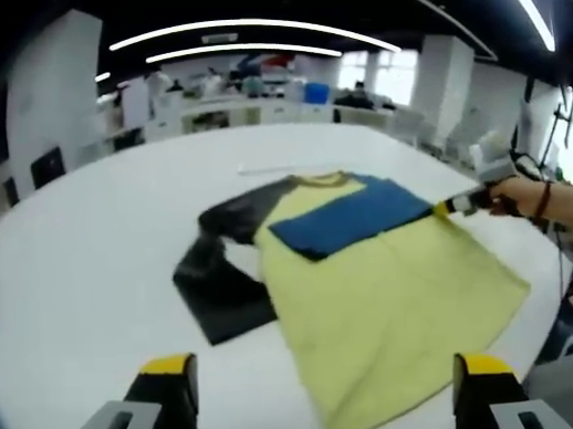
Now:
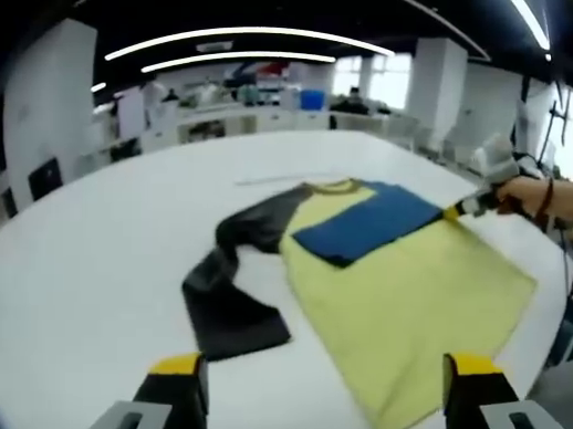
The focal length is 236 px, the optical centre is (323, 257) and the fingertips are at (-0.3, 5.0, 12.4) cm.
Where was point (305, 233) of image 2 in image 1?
[282, 226]
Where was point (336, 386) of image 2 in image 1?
[294, 383]
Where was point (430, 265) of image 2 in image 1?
[414, 262]
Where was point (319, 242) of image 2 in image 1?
[294, 235]
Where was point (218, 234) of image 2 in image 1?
[201, 224]
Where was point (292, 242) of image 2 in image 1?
[268, 234]
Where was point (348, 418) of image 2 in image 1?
[303, 418]
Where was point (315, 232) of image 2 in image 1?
[292, 225]
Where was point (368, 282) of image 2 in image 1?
[343, 277]
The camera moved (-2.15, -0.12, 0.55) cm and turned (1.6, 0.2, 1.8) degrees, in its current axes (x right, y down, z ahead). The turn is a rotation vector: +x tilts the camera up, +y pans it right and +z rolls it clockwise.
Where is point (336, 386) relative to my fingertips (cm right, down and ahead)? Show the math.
In image 1: (294, 383)
Lens distortion: too large to triangulate
Estimated depth ≈ 17.1 cm
Right of the camera ≈ 1.1 cm
Down from the camera ≈ 10.5 cm
From the fingertips = (right, down, depth) - fingertips = (1.1, 10.5, 17.1) - (-0.3, 5.0, 12.4) = (1.4, 5.5, 4.7) cm
Is that point where the fingertips would close? no
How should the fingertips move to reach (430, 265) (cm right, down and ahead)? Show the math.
In image 1: (414, 262)
Lens distortion: too large to triangulate
Estimated depth ≈ 30.0 cm
Right of the camera ≈ 14.8 cm
Down from the camera ≈ 1.2 cm
From the fingertips = (right, down, depth) - fingertips = (14.8, 1.2, 30.0) - (-0.3, 5.0, 12.4) = (15.1, -3.8, 17.6) cm
Is that point where the fingertips would close? no
